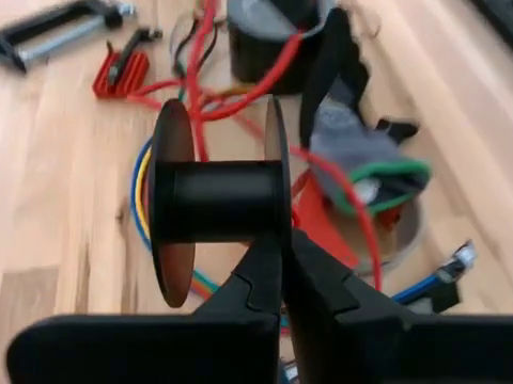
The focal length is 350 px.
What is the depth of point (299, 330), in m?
0.08
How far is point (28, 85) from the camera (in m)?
0.39
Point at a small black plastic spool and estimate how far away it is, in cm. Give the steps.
Position in the image: (219, 201)
Edges: (148, 204), (290, 197)
Span in the image = √((290 - 148)² + (204 - 197)²) = 142 px
True span ≈ 4.1 cm
Depth = focal length × true span / span in the image = 350 × 4.1 / 142 = 10.1 cm
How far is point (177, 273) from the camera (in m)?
0.12
